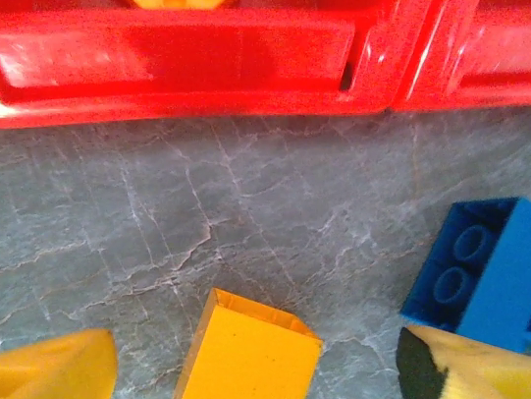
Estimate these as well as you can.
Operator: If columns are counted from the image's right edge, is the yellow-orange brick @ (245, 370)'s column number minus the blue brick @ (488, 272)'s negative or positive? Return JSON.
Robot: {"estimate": "positive"}
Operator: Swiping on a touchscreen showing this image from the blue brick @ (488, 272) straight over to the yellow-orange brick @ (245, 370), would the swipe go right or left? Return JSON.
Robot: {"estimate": "left"}
